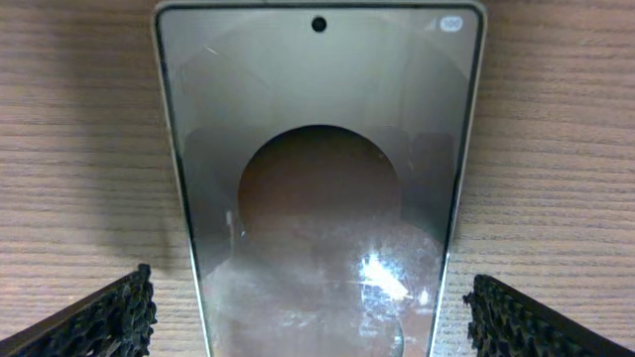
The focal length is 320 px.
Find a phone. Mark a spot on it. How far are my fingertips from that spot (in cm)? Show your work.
Where the fingertips would meet: pixel (316, 292), depth ≈ 9.5 cm
Phone: pixel (318, 90), depth ≈ 8.0 cm
Forward = object depth − fingertip depth = 8.0 − 9.5 = -1.5 cm
Right of the fingertips ≈ 0.1 cm
Down from the fingertips ≈ -5.5 cm
Total distance = √(forward² + right² + down²) = √((-1.5)² + 0.1² + (-5.5)²) = 5.7 cm
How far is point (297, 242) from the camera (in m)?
0.09
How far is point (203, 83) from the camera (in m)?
0.08
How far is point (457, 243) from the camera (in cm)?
10.8
